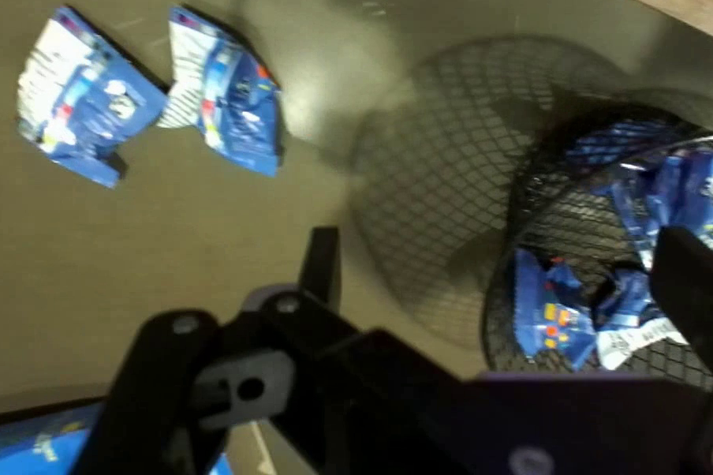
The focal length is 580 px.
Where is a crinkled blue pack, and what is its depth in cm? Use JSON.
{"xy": [88, 101], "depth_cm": 29.8}
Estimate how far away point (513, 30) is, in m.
0.300
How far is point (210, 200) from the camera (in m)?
0.341
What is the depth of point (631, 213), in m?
0.334
